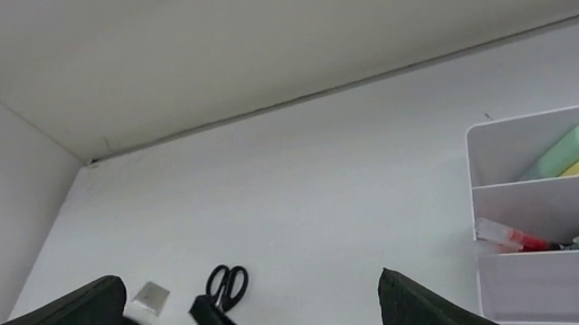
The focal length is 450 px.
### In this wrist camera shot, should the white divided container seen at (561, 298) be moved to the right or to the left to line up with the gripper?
Left.

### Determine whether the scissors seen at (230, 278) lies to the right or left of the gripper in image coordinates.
Left.

